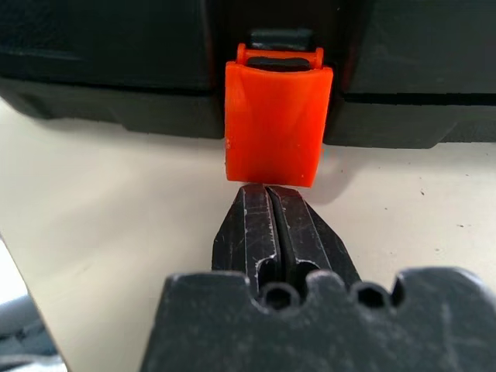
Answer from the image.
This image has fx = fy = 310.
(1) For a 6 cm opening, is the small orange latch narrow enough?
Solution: yes
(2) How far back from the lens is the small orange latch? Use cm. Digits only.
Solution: 7.9
